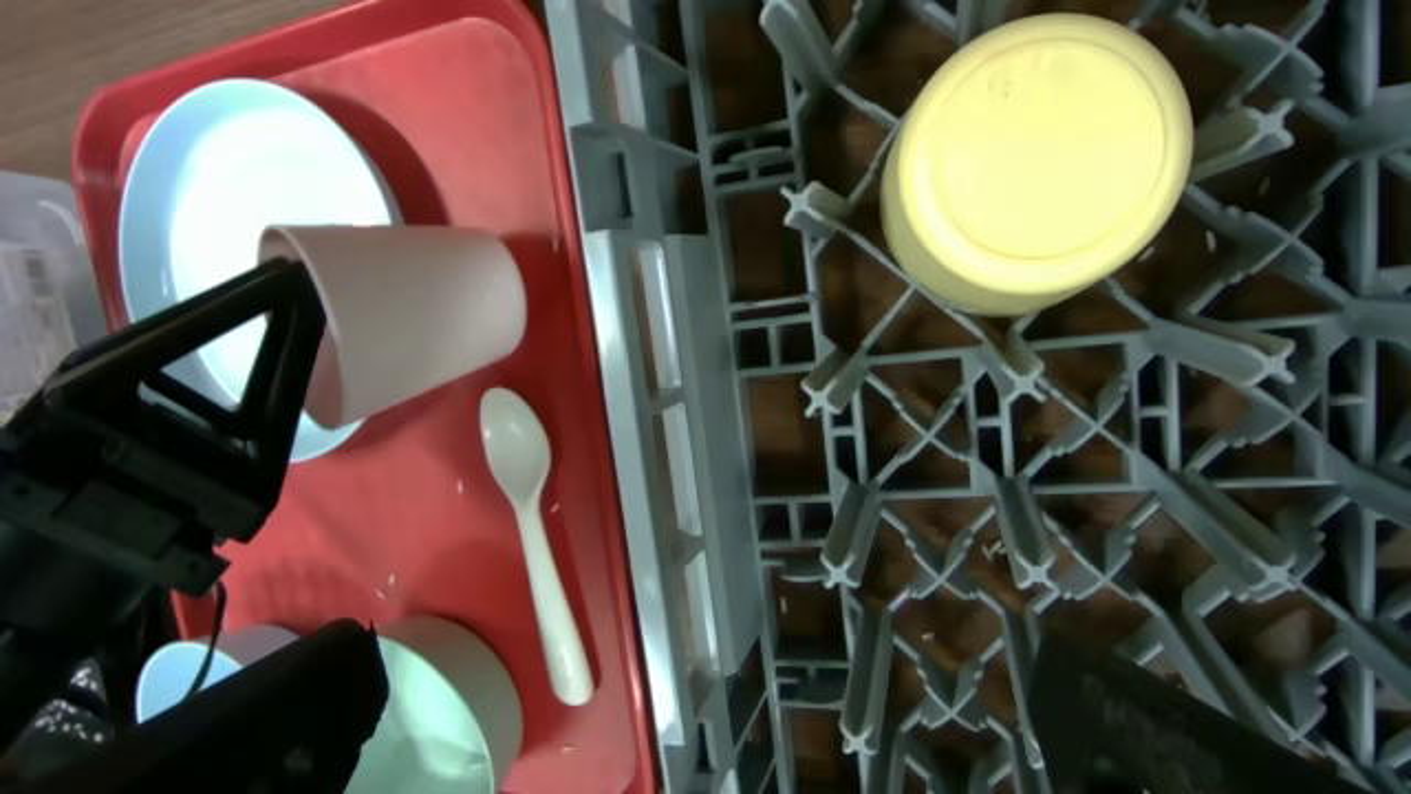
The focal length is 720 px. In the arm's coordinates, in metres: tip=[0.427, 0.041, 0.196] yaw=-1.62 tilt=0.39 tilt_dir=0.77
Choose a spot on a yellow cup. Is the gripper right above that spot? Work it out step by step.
Yellow cup: pixel (1037, 173)
Spot straight below the gripper: (843, 411)
Offset right in the picture ≈ 0.048 m
Offset up in the picture ≈ 0.071 m
Picture right, in the arm's axes = (cos(yaw), sin(yaw)) = (cos(-1.62), sin(-1.62)) = (-0.049, -0.999)
Picture up, in the arm's axes = (-sin(yaw), cos(yaw)) = (0.999, -0.049)
Move = offset right × picture right + offset up × picture up = 0.048 × (-0.049, -0.999) + 0.071 × (0.999, -0.049) = (0.069, -0.051) m
Goal = tip + move = (0.427, 0.041) + (0.069, -0.051) = (0.496, -0.010) m
Distance to move = √(0.069² + (-0.051)²) = 0.086 m
Lined up (within 0.02 m)? 0.086 ≥ 0.02, so no
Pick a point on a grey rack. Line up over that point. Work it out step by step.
Grey rack: pixel (741, 548)
Spot straight below the gripper: (843, 411)
Offset right in the picture ≈ -0.035 m
Offset up in the picture ≈ -0.054 m
Picture right, in the arm's axes = (cos(yaw), sin(yaw)) = (cos(-1.62), sin(-1.62)) = (-0.049, -0.999)
Picture up, in the arm's axes = (-sin(yaw), cos(yaw)) = (0.999, -0.049)
Move = offset right × picture right + offset up × picture up = -0.035 × (-0.049, -0.999) + (-0.054) × (0.999, -0.049) = (-0.052, 0.038) m
Goal = tip + move = (0.427, 0.041) + (-0.052, 0.038) = (0.375, 0.079) m
Distance to move = √((-0.052)² + 0.038²) = 0.064 m
Already lined up (within 0.02 m)? 0.064 ≥ 0.02, so no
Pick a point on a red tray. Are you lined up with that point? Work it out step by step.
Red tray: pixel (384, 543)
Spot straight below the gripper: (843, 411)
Offset right in the picture ≈ -0.235 m
Offset up in the picture ≈ -0.089 m
Picture right, in the arm's axes = (cos(yaw), sin(yaw)) = (cos(-1.62), sin(-1.62)) = (-0.049, -0.999)
Picture up, in the arm's axes = (-sin(yaw), cos(yaw)) = (0.999, -0.049)
Move = offset right × picture right + offset up × picture up = -0.235 × (-0.049, -0.999) + (-0.089) × (0.999, -0.049) = (-0.077, 0.239) m
Goal = tip + move = (0.427, 0.041) + (-0.077, 0.239) = (0.350, 0.280) m
Distance to move = √((-0.077)² + 0.239²) = 0.251 m
Lined up (within 0.02 m)? 0.251 ≥ 0.02, so no
